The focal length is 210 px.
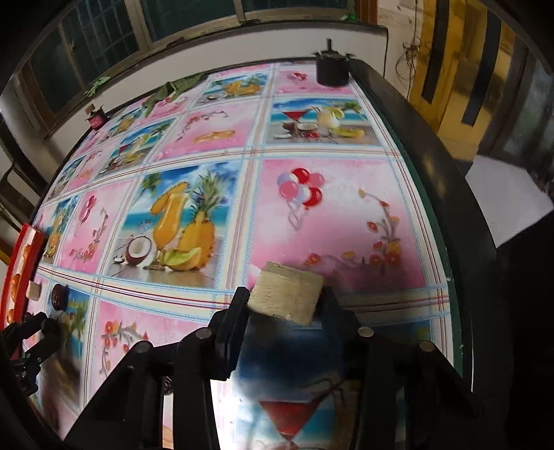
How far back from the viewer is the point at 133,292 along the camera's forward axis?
141 millimetres

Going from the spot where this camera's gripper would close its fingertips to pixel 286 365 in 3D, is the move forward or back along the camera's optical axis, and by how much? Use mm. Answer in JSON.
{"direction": "back", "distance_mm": 20}

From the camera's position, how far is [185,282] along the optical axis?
0.465ft

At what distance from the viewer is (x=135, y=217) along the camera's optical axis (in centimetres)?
18.0

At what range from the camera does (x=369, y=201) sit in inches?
6.33

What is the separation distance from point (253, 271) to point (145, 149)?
26.0 cm

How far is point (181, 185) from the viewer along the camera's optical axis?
192mm

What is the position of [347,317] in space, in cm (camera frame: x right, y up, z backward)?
(3.0, -3.7, -9.1)

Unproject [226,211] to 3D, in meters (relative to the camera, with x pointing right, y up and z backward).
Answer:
(-0.046, 0.022, -0.170)

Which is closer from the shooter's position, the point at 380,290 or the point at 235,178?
the point at 380,290

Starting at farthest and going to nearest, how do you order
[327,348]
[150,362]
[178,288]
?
1. [178,288]
2. [327,348]
3. [150,362]

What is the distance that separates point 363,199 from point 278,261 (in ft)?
0.277

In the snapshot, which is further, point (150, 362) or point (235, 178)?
point (235, 178)

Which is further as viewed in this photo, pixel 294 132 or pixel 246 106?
pixel 246 106

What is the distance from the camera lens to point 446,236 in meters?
0.137

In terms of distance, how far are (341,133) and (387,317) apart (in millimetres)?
192

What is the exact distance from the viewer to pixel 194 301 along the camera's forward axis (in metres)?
0.134

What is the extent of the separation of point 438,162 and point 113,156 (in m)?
0.476

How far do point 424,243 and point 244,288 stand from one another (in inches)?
5.29

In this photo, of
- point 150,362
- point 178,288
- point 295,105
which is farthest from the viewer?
point 295,105

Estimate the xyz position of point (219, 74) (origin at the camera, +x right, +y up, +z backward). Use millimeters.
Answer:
(-149, 385, -373)

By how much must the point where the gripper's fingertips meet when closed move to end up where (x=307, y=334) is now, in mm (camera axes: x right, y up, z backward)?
(14, -21, 11)

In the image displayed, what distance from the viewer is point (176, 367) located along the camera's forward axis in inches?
2.23

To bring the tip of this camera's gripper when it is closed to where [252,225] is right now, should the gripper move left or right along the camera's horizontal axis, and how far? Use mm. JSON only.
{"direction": "left", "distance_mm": 24}

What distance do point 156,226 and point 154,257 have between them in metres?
0.032

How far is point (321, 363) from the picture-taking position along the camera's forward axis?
0.108m

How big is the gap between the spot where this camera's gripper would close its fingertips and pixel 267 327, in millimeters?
22
